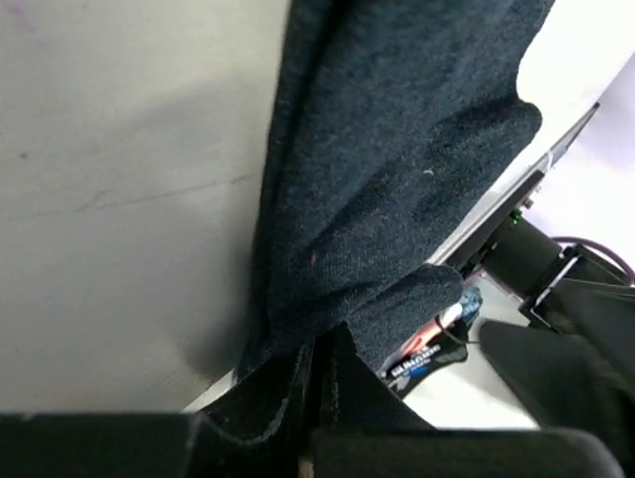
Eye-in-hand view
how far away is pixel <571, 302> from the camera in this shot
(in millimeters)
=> Approx. 160 mm.
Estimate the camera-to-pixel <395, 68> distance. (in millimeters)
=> Approx. 82 mm.
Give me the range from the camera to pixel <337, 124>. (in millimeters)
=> Approx. 81 mm.
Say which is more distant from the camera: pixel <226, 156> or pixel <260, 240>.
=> Pixel <260, 240>.
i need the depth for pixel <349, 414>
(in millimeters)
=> Approx. 76 mm.
